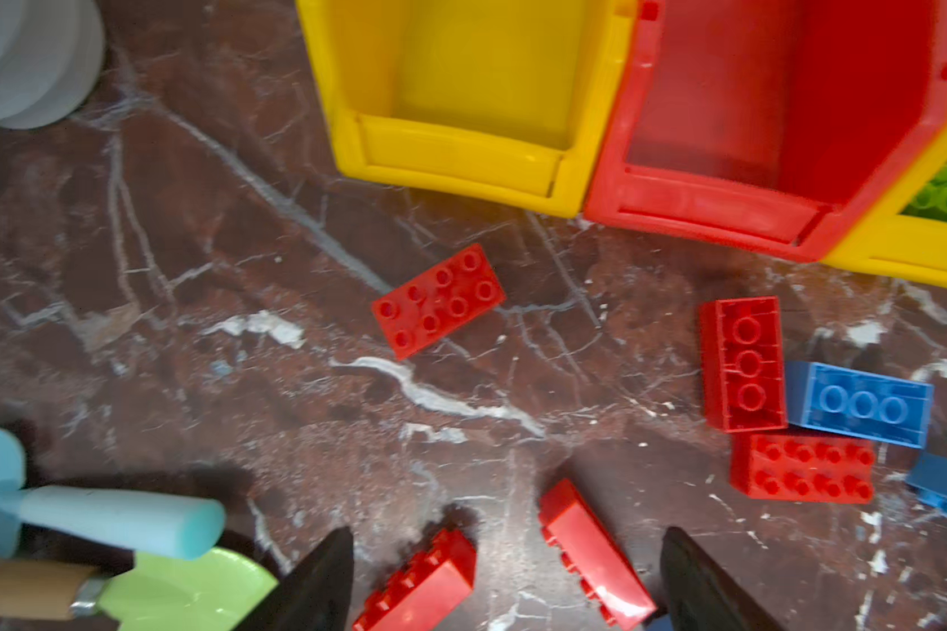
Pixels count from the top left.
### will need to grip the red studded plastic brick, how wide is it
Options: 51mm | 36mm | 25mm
25mm

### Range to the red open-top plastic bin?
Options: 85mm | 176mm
176mm

